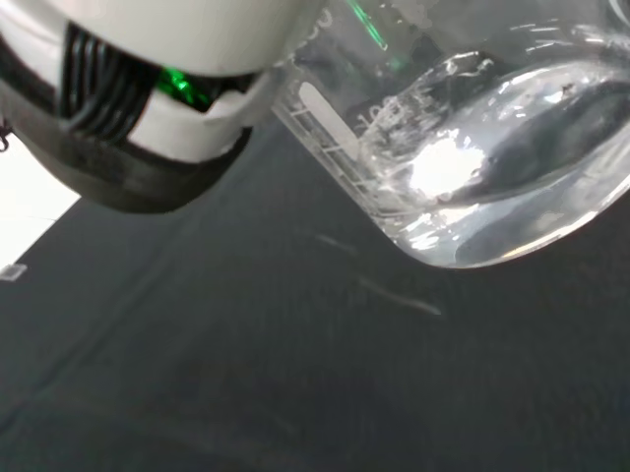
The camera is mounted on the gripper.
1. Please report the distance between the lens and point (411, 398). Roughly is fine.
0.25m.
2. how far away is point (158, 452) from the camera in this shot
Roughly is fine.
0.30m.
3. Work out how much farther point (14, 371) lies from the camera than point (341, 275) does. Roughly is fine.
0.10m.
4. More than 0.8m between the camera and point (16, 287)?
No.
5. Depth estimate for point (85, 289), please. Roughly is fine.
0.48m.
6. distance from camera to point (124, 253)? Roughly is fine.
0.50m.
